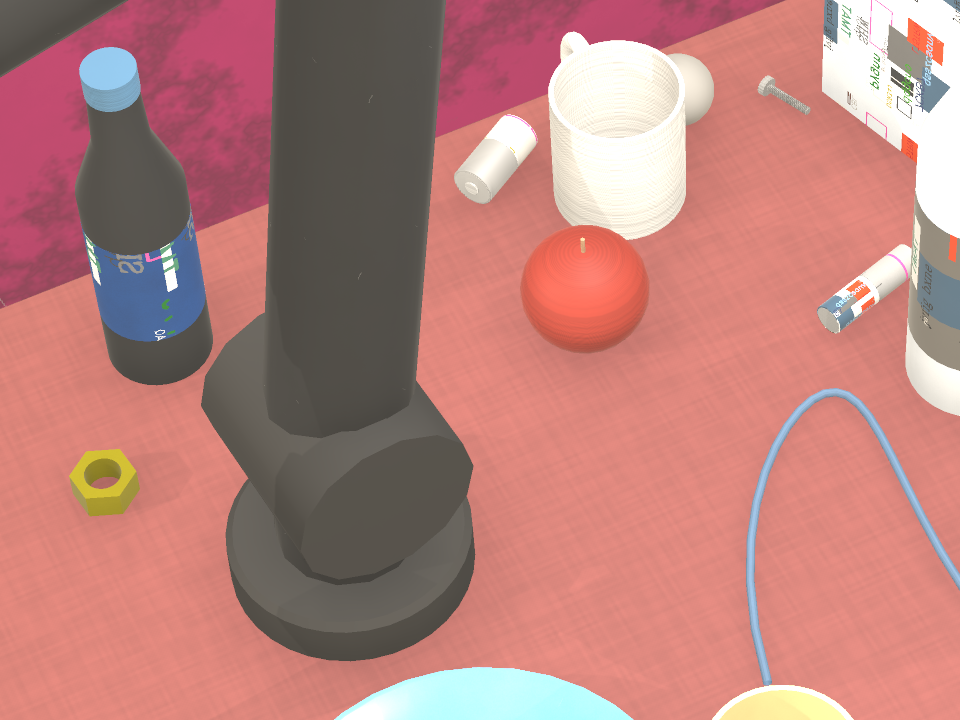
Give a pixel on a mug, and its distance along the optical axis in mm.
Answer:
[617, 107], 2213 mm

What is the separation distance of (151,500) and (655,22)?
0.60m

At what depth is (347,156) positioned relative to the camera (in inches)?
69.57

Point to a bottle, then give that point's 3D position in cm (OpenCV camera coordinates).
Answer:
(139, 232), at (-18.2, -6.8, 204.1)

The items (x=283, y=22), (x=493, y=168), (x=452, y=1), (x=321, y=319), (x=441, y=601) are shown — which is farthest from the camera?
(x=452, y=1)

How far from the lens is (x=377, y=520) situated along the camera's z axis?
194.6 centimetres

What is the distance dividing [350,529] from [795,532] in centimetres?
26.6

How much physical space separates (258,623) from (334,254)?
291 millimetres

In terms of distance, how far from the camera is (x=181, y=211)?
6.737 feet

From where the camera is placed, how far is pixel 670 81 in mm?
2169

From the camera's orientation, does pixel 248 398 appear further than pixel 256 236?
No

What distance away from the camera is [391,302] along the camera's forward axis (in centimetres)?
185.2

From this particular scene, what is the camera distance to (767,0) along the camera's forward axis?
255.6 centimetres

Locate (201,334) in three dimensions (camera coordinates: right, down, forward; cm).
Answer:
(-15.6, -1.4, 213.5)

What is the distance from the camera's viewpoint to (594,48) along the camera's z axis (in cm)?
217.0

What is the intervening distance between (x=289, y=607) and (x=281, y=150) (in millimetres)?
313

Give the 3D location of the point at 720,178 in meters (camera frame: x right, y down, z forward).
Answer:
(0.140, -0.105, 2.217)

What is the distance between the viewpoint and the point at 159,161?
2.03 meters

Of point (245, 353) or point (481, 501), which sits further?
point (481, 501)
